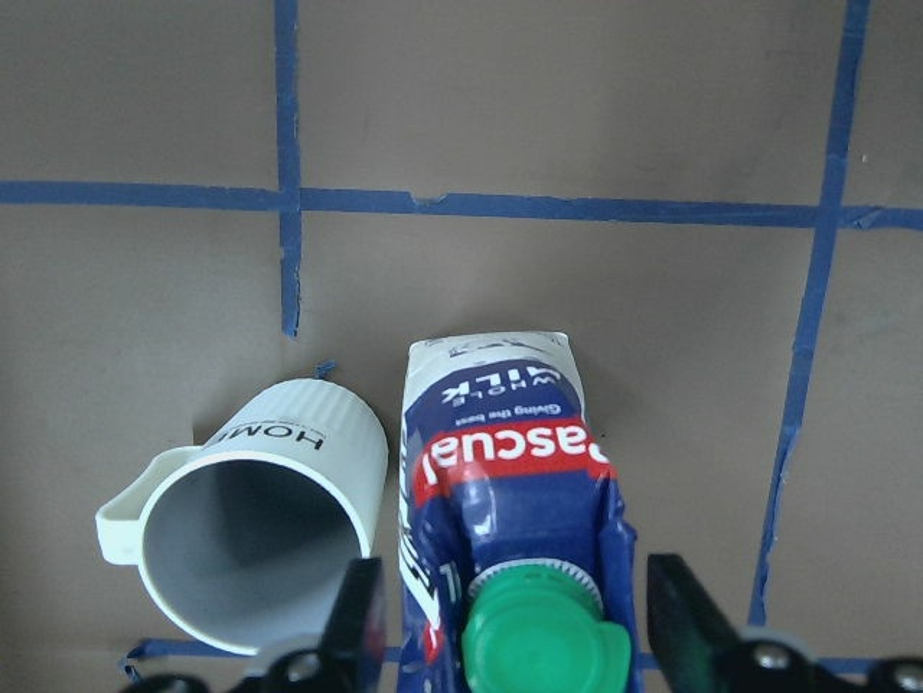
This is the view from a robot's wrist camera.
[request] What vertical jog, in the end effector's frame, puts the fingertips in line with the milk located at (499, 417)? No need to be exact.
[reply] up by 4 cm
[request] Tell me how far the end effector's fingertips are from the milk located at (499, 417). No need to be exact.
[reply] 4 cm
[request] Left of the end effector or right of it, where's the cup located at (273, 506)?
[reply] left
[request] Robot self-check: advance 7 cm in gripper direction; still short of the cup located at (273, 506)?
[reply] yes
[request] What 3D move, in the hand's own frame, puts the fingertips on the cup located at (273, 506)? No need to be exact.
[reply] left by 11 cm, down by 4 cm, forward by 17 cm
